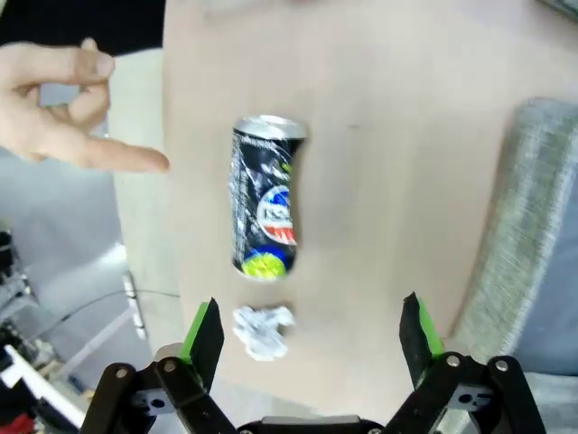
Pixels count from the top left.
At what distance from the camera does the spot at (449, 145) appear in centimetres? Round it. Say it as you would aloud.
Twenty-one centimetres.
Report the depth value at the paper ball seen at (263, 330). Give it in centimetres. Round it. Say it as you would aloud.
Twenty-nine centimetres.
Does the camera see the spot at (459, 248) at a greater distance than the spot at (349, 389)? Yes or no?
No.
